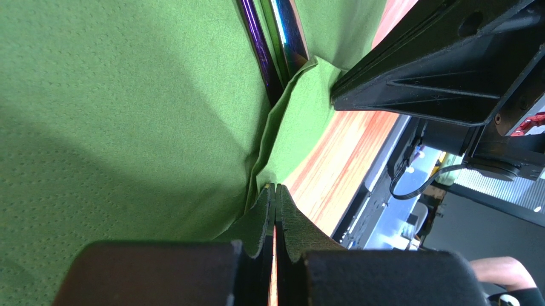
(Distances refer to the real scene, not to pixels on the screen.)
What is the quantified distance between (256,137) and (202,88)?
4.0 centimetres

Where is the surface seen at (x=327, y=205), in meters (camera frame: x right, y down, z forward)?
(0.044, 0.043, 0.240)

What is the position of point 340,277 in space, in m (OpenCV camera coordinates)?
(0.007, 0.014, 0.031)

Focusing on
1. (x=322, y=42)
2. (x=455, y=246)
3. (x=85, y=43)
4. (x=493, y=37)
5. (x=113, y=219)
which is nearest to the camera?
(x=85, y=43)

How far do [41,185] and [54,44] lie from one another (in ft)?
0.114

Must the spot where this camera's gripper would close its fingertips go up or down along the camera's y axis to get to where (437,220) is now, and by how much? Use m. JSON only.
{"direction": "down", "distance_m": 0.875}

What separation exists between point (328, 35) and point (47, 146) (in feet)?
0.423

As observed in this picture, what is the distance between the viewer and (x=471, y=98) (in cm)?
14.5

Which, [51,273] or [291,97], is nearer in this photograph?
[51,273]

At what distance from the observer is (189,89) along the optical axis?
0.300 ft

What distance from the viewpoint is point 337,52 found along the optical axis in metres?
0.158

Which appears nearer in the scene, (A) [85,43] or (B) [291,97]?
(A) [85,43]

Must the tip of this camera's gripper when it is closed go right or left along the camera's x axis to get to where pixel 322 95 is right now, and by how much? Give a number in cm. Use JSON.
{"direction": "right", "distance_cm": 2.6}

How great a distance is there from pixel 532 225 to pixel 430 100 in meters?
4.538

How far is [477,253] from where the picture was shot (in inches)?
131.92

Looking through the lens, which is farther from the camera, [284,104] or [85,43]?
[284,104]

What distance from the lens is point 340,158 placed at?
226mm

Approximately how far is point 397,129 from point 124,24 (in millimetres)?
331

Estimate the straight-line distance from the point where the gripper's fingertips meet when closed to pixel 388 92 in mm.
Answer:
81

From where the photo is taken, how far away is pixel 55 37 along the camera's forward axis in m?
0.061

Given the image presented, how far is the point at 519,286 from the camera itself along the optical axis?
0.828 m

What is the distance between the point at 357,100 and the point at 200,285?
146 mm

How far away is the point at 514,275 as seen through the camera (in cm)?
83.6

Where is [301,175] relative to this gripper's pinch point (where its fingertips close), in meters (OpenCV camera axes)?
(0.017, -0.006, 0.031)

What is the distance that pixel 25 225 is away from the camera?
0.225 ft

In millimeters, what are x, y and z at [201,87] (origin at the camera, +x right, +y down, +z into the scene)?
(-26, -23, 95)

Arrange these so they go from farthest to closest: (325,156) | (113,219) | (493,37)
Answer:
(325,156) → (493,37) → (113,219)
